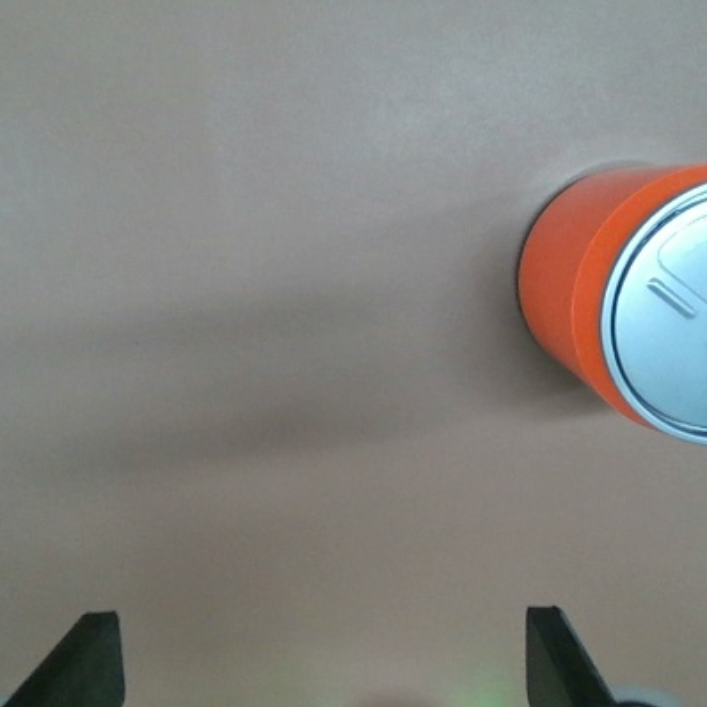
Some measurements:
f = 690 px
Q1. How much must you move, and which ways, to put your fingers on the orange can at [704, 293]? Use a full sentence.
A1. Relative to the gripper's fingertips, the orange can at [704, 293] is positioned 21.3 centimeters right, 7.5 centimeters up and 25.5 centimeters forward.

